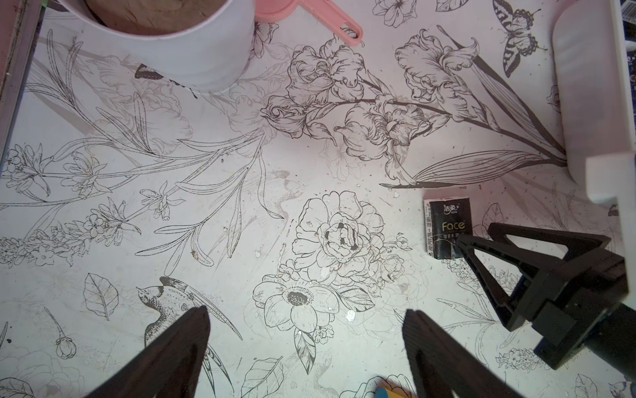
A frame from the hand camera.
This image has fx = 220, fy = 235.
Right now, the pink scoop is 11.4 in from the gripper tips.
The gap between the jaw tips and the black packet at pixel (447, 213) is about 8.7 in.
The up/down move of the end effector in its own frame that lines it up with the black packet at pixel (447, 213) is 1.6 in down.
